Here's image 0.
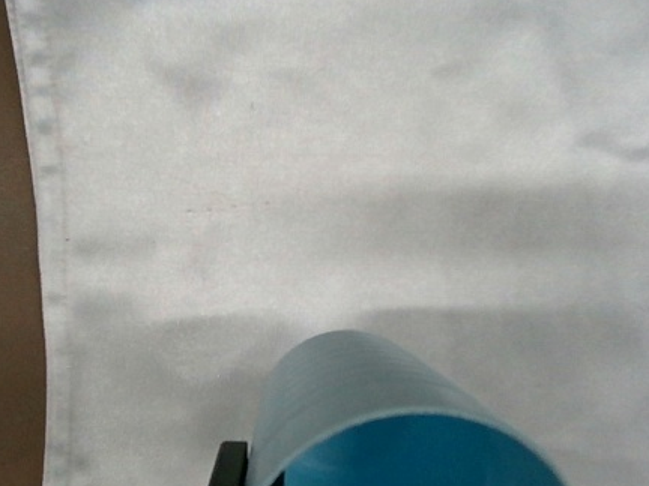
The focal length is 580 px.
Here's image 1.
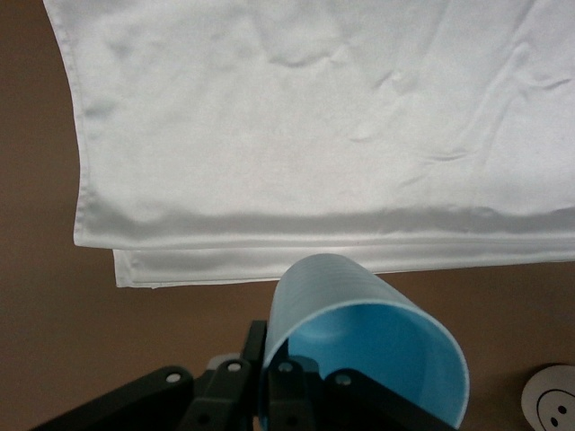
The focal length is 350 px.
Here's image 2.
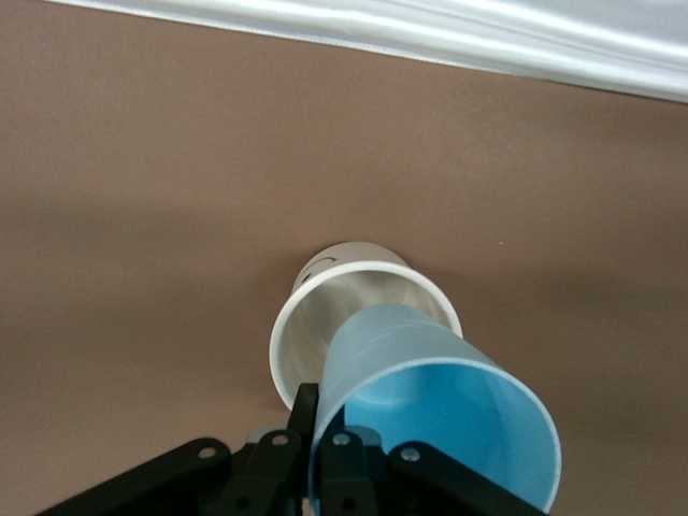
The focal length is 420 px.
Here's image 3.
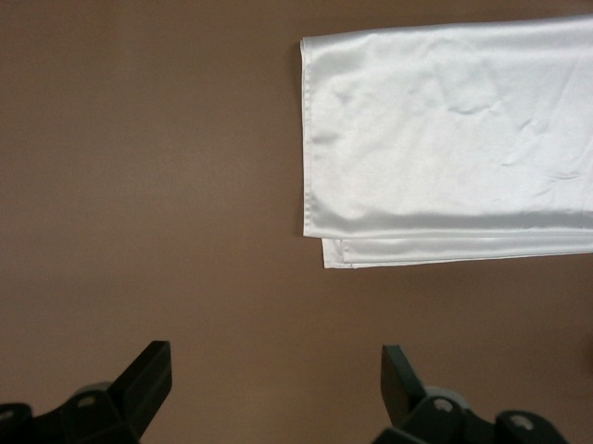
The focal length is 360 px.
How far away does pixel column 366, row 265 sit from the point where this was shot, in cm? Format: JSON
{"estimate_cm": 57.5}
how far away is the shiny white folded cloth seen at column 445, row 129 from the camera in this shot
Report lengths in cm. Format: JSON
{"estimate_cm": 55.5}
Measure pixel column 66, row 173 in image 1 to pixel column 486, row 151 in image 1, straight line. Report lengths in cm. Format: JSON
{"estimate_cm": 46.8}
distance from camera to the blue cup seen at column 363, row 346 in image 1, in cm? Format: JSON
{"estimate_cm": 19.5}
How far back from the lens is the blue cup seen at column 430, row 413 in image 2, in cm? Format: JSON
{"estimate_cm": 19.6}
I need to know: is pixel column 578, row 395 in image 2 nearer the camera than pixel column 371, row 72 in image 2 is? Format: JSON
{"estimate": false}
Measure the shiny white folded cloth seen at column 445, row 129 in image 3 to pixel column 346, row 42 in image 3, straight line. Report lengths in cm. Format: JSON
{"estimate_cm": 20.1}
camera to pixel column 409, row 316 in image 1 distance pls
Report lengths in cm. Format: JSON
{"estimate_cm": 17.1}
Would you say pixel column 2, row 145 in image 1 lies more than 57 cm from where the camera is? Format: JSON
{"estimate": false}
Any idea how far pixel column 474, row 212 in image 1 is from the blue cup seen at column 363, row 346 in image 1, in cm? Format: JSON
{"estimate_cm": 24.3}
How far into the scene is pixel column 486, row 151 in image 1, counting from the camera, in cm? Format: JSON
{"estimate_cm": 35.9}
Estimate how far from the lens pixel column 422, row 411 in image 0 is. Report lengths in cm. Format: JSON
{"estimate_cm": 12.1}
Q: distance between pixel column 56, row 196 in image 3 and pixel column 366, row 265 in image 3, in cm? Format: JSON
{"estimate_cm": 51.9}
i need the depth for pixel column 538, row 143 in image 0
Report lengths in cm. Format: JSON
{"estimate_cm": 25.3}
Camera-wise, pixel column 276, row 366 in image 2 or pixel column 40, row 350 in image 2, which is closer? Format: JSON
{"estimate": "pixel column 276, row 366 in image 2"}
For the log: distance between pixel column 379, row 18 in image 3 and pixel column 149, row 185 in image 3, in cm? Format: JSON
{"estimate_cm": 44.6}
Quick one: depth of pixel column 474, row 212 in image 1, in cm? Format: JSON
{"estimate_cm": 36.6}
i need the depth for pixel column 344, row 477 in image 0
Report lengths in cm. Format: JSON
{"estimate_cm": 19.6}
